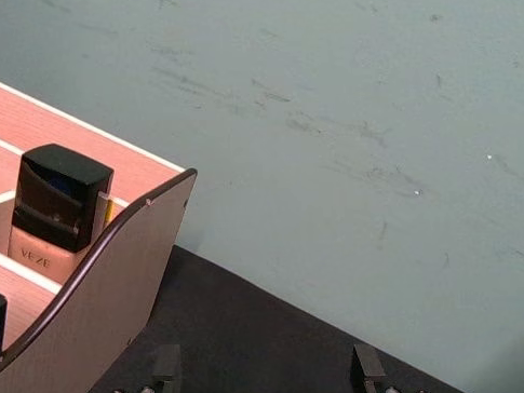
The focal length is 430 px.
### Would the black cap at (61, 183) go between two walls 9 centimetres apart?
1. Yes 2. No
1

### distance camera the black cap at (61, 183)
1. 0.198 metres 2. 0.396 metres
1

